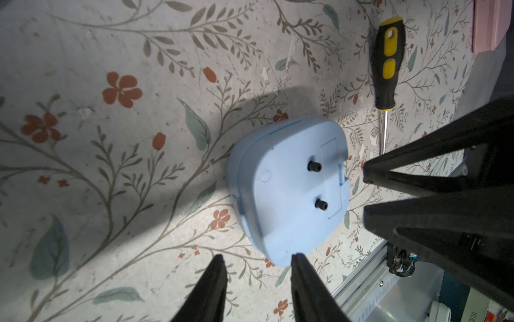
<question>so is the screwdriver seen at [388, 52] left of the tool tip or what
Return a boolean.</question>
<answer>false</answer>
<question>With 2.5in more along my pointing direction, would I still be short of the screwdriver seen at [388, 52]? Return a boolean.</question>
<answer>true</answer>
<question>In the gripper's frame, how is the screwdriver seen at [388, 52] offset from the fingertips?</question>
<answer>right: 5.0in; up: 3.8in; forward: 5.4in</answer>
